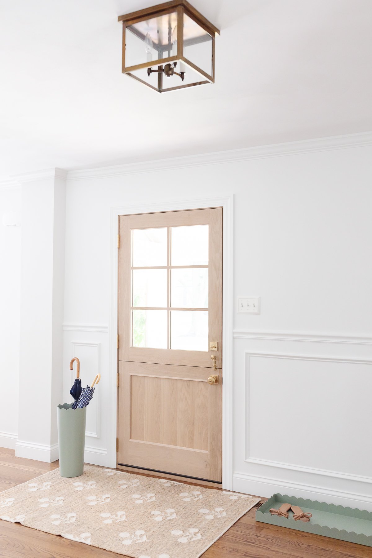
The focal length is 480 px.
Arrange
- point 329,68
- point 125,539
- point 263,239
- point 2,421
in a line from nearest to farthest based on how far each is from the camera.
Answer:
point 329,68 → point 125,539 → point 263,239 → point 2,421

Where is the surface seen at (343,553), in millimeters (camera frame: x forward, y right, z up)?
(2629, 856, -1493)

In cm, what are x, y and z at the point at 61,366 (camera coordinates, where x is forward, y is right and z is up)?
(422, -108, -76)

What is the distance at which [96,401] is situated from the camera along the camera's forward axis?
4.04 m

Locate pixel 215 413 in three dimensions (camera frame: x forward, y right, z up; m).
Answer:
(3.58, 0.22, -0.99)

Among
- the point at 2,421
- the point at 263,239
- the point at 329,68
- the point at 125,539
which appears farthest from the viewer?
the point at 2,421

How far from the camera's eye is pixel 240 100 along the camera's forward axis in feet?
8.63

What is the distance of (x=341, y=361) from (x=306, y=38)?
6.53 feet

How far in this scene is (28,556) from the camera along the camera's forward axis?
2590 mm

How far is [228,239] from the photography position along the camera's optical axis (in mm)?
3557

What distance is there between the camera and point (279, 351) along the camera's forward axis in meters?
3.35

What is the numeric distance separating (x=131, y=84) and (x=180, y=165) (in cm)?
133

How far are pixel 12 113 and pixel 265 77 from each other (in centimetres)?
149

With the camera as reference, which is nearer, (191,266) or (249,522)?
(249,522)

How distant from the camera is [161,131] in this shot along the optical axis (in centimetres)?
316

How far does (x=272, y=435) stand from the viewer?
11.0 feet

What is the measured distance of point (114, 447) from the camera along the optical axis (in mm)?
3945

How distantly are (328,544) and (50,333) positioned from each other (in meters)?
2.62

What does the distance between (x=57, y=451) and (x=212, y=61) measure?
3437 millimetres

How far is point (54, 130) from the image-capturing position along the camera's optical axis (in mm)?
3166

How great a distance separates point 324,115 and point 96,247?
2145mm

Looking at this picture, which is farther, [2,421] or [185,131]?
[2,421]

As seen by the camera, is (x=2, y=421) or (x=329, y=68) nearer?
(x=329, y=68)
